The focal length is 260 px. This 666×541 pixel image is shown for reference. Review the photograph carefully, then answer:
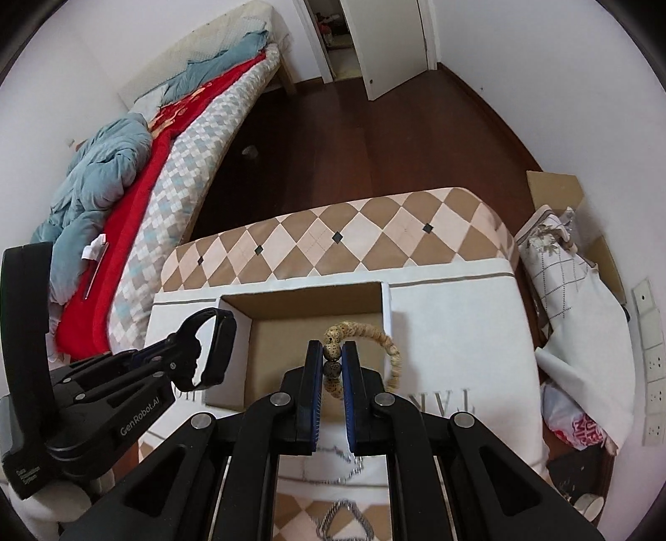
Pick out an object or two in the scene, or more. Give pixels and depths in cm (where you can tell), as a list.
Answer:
- wristband [220, 350]: 16.4 cm
- tan wooden bead bracelet [390, 348]
- box [388, 308]: 21.2 cm

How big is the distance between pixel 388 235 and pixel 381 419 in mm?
282

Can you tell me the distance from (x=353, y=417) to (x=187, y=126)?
1.032 metres

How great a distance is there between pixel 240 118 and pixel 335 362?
1.040 m

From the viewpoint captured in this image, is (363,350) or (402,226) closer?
(363,350)

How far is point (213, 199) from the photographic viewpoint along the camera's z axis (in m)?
1.270

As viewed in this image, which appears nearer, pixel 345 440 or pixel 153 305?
pixel 345 440

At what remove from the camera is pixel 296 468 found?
219mm

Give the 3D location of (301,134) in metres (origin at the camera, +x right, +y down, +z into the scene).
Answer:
(-0.181, -0.798, 1.354)

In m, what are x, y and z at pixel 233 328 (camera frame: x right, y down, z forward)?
(-0.071, 0.041, 0.171)

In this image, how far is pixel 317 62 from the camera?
154.4 centimetres

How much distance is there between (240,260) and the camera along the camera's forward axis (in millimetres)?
378

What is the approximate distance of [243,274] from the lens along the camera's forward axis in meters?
0.363

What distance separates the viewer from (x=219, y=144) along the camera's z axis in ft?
2.323

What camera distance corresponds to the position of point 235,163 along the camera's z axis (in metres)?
1.391

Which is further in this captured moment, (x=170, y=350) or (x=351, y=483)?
(x=351, y=483)

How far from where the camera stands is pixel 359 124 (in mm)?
1265

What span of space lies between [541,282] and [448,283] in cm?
43.8
